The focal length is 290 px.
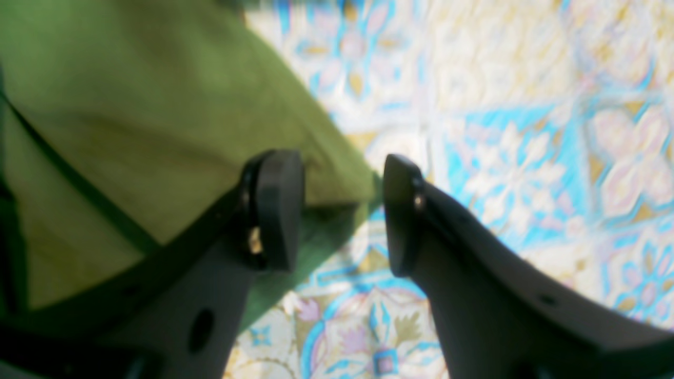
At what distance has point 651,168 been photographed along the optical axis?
6.87 inches

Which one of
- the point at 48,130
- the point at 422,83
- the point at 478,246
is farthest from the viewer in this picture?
the point at 422,83

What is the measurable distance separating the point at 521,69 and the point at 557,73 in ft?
0.079

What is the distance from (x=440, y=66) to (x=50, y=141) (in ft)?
0.622

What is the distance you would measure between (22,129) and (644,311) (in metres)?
0.335

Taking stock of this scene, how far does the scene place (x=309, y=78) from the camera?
151mm

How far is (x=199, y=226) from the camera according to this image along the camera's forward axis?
0.253ft

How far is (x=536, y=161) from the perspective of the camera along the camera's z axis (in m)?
0.165

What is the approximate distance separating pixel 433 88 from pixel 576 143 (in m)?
0.093

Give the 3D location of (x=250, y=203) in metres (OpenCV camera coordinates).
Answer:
(-0.026, 0.004, 0.084)

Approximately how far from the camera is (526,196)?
0.163m

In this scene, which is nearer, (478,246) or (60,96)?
(478,246)

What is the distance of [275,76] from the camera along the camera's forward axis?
0.486 feet

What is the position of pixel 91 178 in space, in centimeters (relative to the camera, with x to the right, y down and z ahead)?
(-10.6, -0.5, 12.3)

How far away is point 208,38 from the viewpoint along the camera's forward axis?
14.3cm

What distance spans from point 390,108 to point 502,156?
6.9 cm

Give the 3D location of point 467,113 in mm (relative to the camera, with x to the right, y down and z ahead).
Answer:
(72, -43, 161)

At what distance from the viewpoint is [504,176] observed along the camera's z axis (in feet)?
0.530

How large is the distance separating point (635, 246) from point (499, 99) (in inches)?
4.76

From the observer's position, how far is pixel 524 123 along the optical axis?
165mm

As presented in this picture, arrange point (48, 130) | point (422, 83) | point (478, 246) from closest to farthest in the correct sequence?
1. point (478, 246)
2. point (48, 130)
3. point (422, 83)

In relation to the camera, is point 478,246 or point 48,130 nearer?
point 478,246
